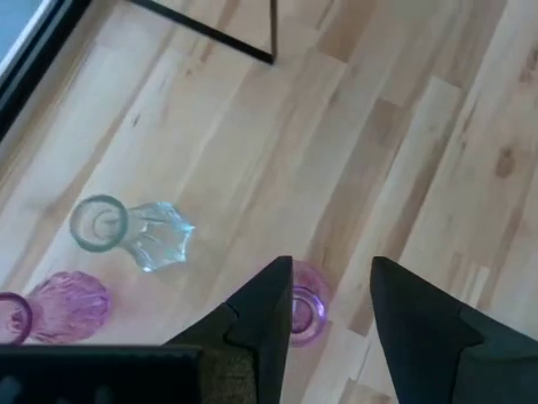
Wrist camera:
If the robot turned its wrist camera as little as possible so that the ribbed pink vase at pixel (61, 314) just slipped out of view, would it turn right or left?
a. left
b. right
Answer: b. right
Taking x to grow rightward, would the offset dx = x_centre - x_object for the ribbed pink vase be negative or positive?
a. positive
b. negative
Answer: a. positive
